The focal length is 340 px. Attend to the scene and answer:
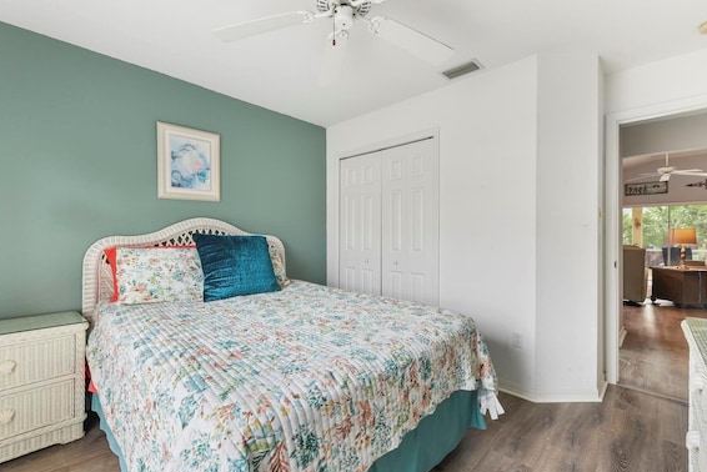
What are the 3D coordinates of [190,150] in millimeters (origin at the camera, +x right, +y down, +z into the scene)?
(-1378, -724, 2829)

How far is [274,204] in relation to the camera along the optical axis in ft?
11.4

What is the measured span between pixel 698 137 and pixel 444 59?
11.0ft

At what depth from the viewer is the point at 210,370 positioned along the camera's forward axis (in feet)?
3.89

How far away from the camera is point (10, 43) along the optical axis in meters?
2.04

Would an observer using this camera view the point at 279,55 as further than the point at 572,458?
Yes

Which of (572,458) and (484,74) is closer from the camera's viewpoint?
(572,458)

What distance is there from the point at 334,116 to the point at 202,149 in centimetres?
144

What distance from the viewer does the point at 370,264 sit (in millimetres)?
3640

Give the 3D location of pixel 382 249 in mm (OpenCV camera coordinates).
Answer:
(301, 133, 3520)

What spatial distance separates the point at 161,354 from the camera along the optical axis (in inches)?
52.8

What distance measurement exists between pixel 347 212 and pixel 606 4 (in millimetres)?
2686

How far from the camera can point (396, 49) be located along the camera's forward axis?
2330 millimetres

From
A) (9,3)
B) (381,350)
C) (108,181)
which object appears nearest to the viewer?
(381,350)

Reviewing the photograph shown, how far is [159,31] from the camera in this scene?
2.11 meters

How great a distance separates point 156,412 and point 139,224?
191 centimetres

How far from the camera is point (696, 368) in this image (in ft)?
3.23

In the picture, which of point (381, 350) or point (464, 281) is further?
point (464, 281)

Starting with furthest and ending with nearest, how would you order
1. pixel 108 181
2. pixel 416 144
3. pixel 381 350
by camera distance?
pixel 416 144 > pixel 108 181 > pixel 381 350

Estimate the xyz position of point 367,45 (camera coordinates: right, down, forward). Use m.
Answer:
(0.10, -1.30, 2.28)

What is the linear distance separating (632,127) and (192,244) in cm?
464

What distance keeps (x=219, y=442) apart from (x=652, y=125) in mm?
4748

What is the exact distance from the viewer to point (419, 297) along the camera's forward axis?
3205 mm
